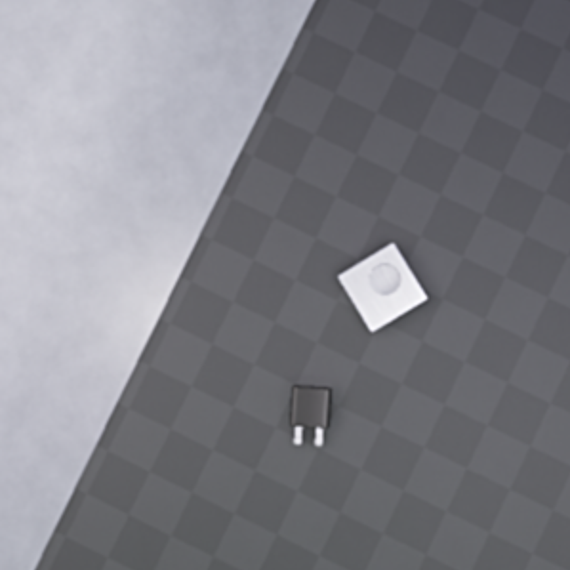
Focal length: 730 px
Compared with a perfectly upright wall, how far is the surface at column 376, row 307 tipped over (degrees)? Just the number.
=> 90
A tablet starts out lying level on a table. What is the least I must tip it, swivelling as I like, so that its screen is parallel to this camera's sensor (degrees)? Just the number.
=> 7
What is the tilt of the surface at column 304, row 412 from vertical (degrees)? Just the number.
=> 89
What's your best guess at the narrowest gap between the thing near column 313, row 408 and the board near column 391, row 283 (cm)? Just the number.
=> 7.3
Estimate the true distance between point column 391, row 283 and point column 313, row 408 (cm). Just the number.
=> 15.6
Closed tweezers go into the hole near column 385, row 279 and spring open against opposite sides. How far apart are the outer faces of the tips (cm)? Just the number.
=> 3.4
